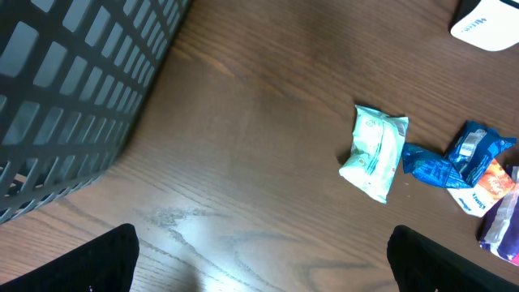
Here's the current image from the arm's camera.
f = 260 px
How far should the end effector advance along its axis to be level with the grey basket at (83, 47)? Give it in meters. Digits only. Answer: 0.116
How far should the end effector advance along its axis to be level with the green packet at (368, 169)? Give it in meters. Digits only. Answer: 0.224
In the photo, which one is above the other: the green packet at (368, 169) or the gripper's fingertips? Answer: the green packet at (368, 169)
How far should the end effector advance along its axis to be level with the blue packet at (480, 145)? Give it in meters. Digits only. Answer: 0.249
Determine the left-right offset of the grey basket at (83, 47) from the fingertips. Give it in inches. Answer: left: 4.7
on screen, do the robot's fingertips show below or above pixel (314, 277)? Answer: above
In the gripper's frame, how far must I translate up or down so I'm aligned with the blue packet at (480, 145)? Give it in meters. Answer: down: 0.083
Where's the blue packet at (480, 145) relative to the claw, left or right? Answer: right
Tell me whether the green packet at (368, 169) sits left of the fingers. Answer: no
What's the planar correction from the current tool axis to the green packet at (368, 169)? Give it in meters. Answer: right: 0.140 / down: 0.106
